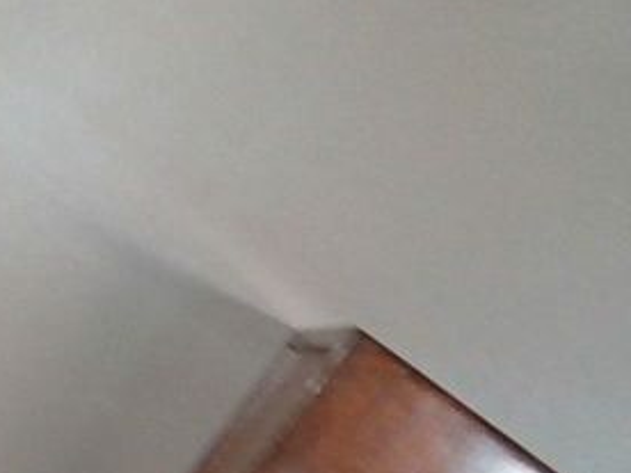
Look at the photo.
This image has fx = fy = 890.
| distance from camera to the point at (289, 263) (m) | 0.580 |
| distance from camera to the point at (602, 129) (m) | 0.619 |
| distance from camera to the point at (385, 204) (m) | 0.593 |
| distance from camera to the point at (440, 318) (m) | 0.590 |
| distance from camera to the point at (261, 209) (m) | 0.581 |
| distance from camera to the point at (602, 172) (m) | 0.616 |
